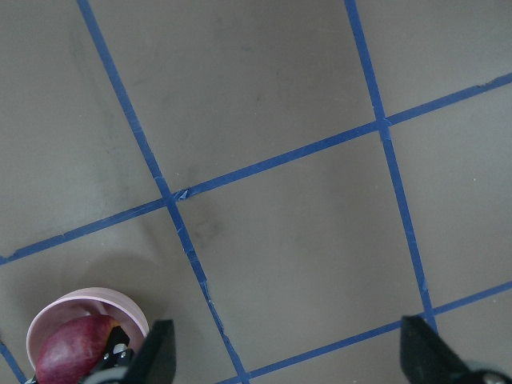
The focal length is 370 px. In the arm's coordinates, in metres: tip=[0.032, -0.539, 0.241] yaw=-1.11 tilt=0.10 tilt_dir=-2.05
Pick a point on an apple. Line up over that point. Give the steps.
Apple: at (74, 350)
Going straight down, the gripper lands at: (257, 206)
Gap right in the picture ≈ -0.169 m
Gap up in the picture ≈ -0.107 m
Picture right, in the arm's axes = (cos(yaw), sin(yaw)) = (cos(-1.11), sin(-1.11)) = (0.445, -0.896)
Picture up, in the arm's axes = (-sin(yaw), cos(yaw)) = (0.896, 0.445)
Move = gap right · picture right + gap up · picture up = -0.169 · (0.445, -0.896) + (-0.107) · (0.896, 0.445) = (-0.171, 0.104) m
Target = tip + move = (0.032, -0.539) + (-0.171, 0.104) = (-0.139, -0.435) m
Distance to move = √((-0.171)² + 0.104²) = 0.200 m
Lined up before the move (within 0.02 m)? 0.200 ≥ 0.02, so no
